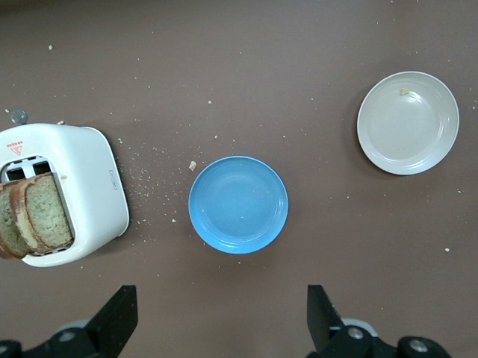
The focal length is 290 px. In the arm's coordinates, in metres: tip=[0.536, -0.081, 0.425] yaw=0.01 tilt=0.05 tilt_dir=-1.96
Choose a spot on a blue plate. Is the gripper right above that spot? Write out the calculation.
Blue plate: at (237, 197)
Where the gripper would land: (240, 184)
Error right in the image ≈ -0.007 m
Error up in the image ≈ -0.027 m
Image right, in the arm's axes = (cos(yaw), sin(yaw)) = (cos(0.01), sin(0.01)) = (1.000, 0.010)
Image up, in the arm's axes = (-sin(yaw), cos(yaw)) = (-0.010, 1.000)
Move = error right × image right + error up × image up = -0.007 × (1.000, 0.010) + (-0.027) × (-0.010, 1.000) = (-0.007, -0.027) m
New position = tip + move = (0.536, -0.081) + (-0.007, -0.027) = (0.529, -0.108) m
Distance to move = √((-0.007)² + (-0.027)²) = 0.028 m
Lined up (within 0.02 m)? 0.028 ≥ 0.02, so no
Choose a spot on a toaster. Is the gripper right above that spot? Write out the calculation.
Toaster: at (77, 153)
Where the gripper would land: (240, 184)
Error right in the image ≈ -0.255 m
Error up in the image ≈ 0.074 m
Image right, in the arm's axes = (cos(yaw), sin(yaw)) = (cos(0.01), sin(0.01)) = (1.000, 0.010)
Image up, in the arm's axes = (-sin(yaw), cos(yaw)) = (-0.010, 1.000)
Move = error right × image right + error up × image up = -0.255 × (1.000, 0.010) + 0.074 × (-0.010, 1.000) = (-0.256, 0.071) m
New position = tip + move = (0.536, -0.081) + (-0.256, 0.071) = (0.280, -0.010) m
Distance to move = √((-0.256)² + 0.071²) = 0.266 m
Lined up (within 0.02 m)? 0.266 ≥ 0.02, so no
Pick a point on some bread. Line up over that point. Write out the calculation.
Bread: at (13, 247)
Where the gripper would land: (240, 184)
Error right in the image ≈ -0.307 m
Error up in the image ≈ -0.051 m
Image right, in the arm's axes = (cos(yaw), sin(yaw)) = (cos(0.01), sin(0.01)) = (1.000, 0.010)
Image up, in the arm's axes = (-sin(yaw), cos(yaw)) = (-0.010, 1.000)
Move = error right × image right + error up × image up = -0.307 × (1.000, 0.010) + (-0.051) × (-0.010, 1.000) = (-0.306, -0.054) m
New position = tip + move = (0.536, -0.081) + (-0.306, -0.054) = (0.230, -0.135) m
Distance to move = √((-0.306)² + (-0.054)²) = 0.311 m
Already lined up (within 0.02 m)? 0.311 ≥ 0.02, so no
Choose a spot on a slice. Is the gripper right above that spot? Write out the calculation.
Slice: at (35, 201)
Where the gripper would land: (240, 184)
Error right in the image ≈ -0.278 m
Error up in the image ≈ 0.011 m, after correcting for the viewing angle (in raw pixels, the point is below the landing spot)
Image right, in the arm's axes = (cos(yaw), sin(yaw)) = (cos(0.01), sin(0.01)) = (1.000, 0.010)
Image up, in the arm's axes = (-sin(yaw), cos(yaw)) = (-0.010, 1.000)
Move = error right × image right + error up × image up = -0.278 × (1.000, 0.010) + 0.011 × (-0.010, 1.000) = (-0.278, 0.008) m
New position = tip + move = (0.536, -0.081) + (-0.278, 0.008) = (0.258, -0.073) m
Distance to move = √((-0.278)² + 0.008²) = 0.278 m
Lined up (within 0.02 m)? 0.278 ≥ 0.02, so no
